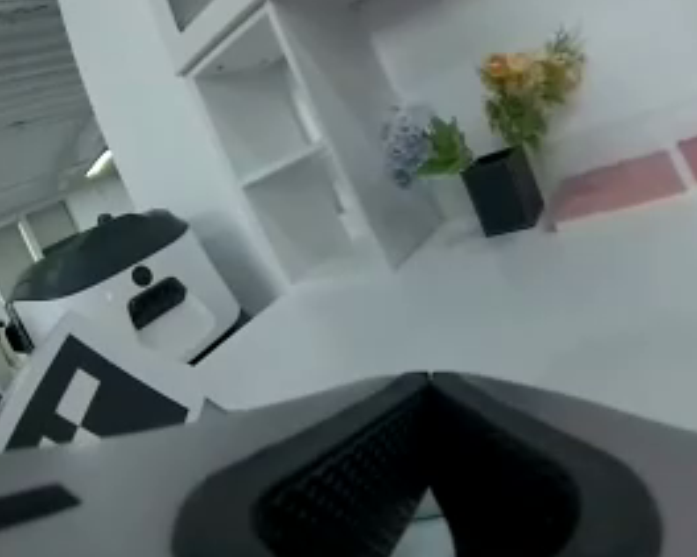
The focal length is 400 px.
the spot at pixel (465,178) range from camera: 57.0 centimetres
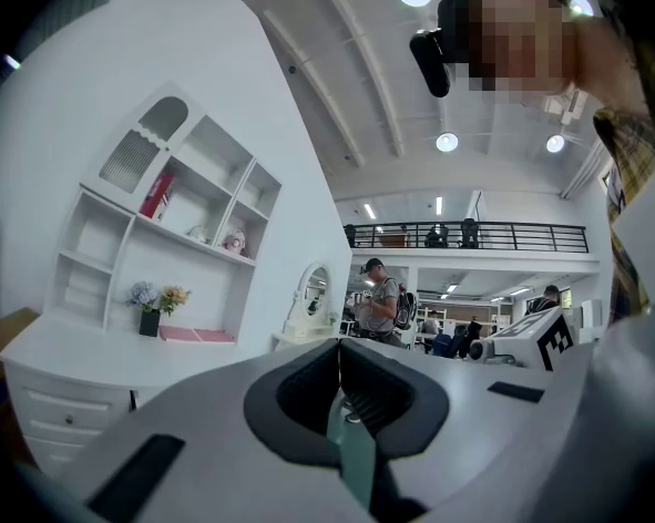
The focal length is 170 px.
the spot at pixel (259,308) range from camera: 128.6 centimetres
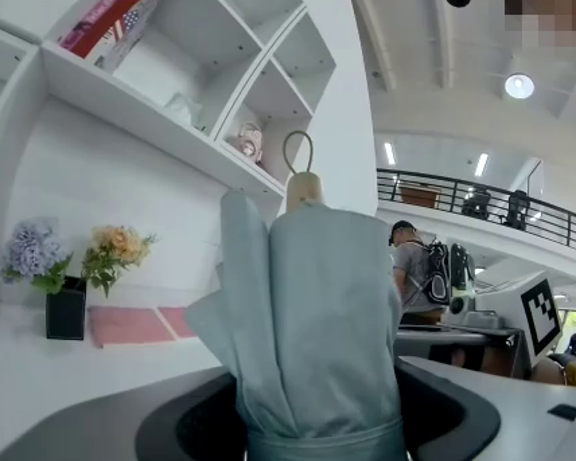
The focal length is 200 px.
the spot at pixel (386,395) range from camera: 6.1 centimetres
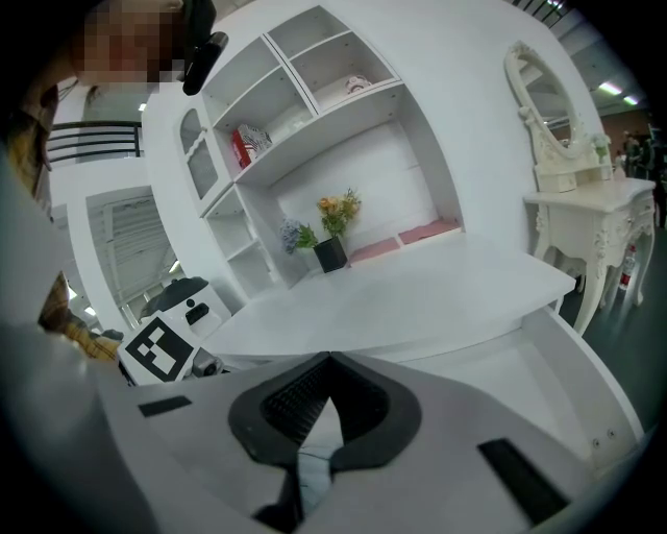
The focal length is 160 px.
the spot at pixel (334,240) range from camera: 59.8 centimetres
